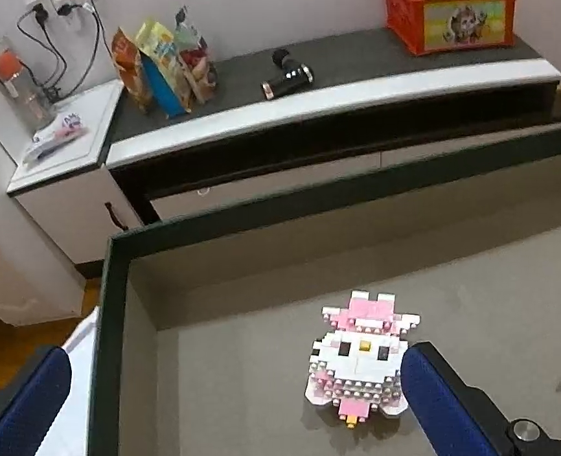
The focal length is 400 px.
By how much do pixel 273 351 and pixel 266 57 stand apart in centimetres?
99.4

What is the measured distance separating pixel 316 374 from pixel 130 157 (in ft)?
2.712

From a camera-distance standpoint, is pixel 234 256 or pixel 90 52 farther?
pixel 90 52

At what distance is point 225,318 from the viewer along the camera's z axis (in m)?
0.203

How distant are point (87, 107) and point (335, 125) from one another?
2.241ft

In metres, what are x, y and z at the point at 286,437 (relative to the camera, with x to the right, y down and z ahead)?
(0.005, 0.092, 0.160)

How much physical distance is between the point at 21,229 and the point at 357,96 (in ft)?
3.001

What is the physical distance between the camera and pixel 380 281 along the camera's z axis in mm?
200

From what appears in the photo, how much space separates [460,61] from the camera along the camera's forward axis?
0.871 meters

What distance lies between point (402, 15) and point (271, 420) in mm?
1028

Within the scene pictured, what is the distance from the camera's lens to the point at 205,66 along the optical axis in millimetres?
896

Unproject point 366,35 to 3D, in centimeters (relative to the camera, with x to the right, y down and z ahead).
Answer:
(25.8, -54.3, 102.7)

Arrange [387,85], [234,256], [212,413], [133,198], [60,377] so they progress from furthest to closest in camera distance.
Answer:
[133,198]
[387,85]
[234,256]
[212,413]
[60,377]

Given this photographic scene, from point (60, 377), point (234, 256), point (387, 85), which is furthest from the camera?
point (387, 85)

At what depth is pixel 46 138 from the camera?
929 mm

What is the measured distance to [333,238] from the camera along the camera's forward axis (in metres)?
0.198

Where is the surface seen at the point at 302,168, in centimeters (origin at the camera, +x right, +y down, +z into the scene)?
(5.2, -13.9, 93.3)

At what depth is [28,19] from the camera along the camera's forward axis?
2.809ft

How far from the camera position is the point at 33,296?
98.3 cm

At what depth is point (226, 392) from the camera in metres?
0.178

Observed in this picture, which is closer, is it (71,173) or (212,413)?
(212,413)

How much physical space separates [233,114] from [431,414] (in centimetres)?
86.0

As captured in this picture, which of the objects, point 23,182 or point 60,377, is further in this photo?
point 23,182
